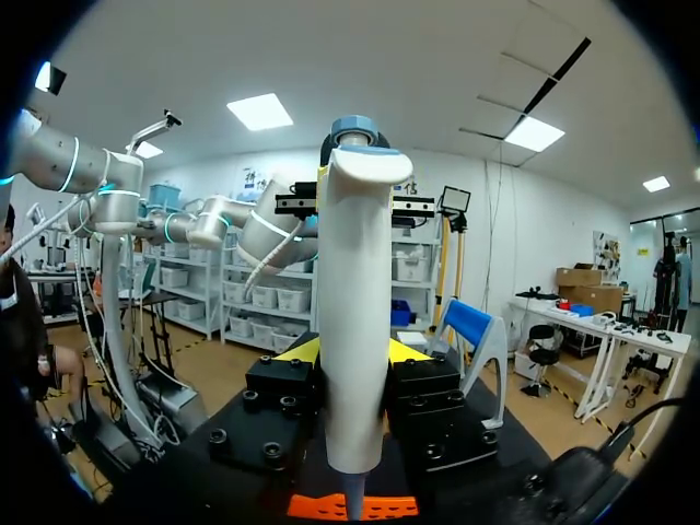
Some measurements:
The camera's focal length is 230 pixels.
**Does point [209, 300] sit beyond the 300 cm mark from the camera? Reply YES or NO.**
NO.

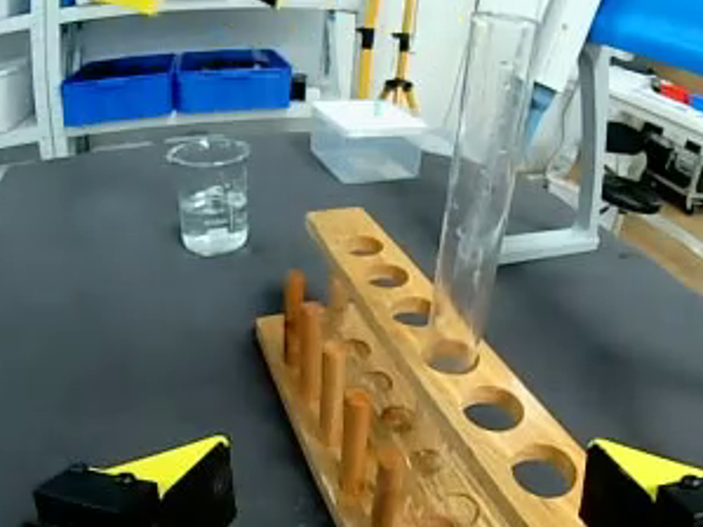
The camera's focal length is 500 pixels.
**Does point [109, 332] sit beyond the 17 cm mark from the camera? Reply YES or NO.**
YES.

